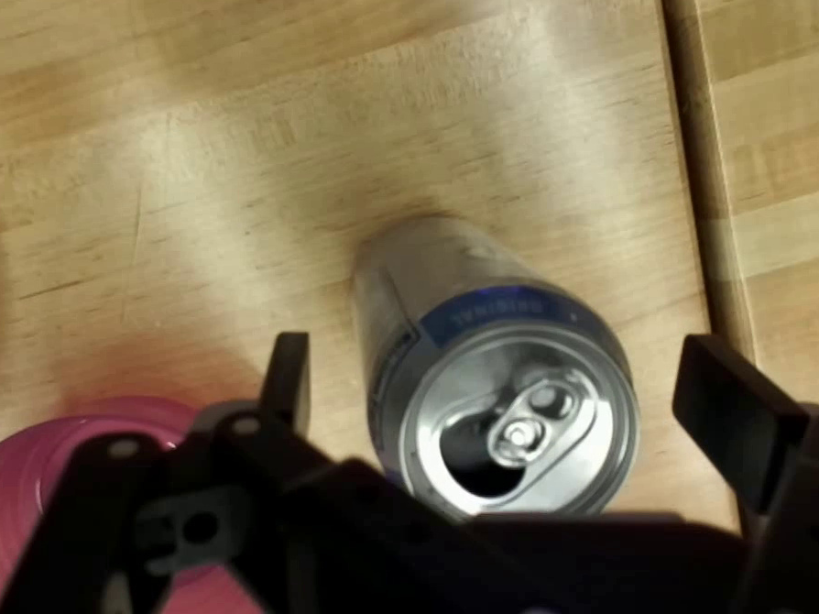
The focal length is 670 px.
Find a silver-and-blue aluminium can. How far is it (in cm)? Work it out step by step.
Position in the image: (503, 413)
Edge pixels: (366, 383), (622, 349)
Span in the image = sqrt((622 - 366)^2 + (383 - 349)^2) = 258 px
Real span ≈ 6.2 cm
Distance from the camera = focal length * real span / span in the image = 670 * 6.2 / 258 = 16.1 cm
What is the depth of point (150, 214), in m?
0.25
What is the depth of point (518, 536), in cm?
9.0
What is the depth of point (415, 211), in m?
0.26
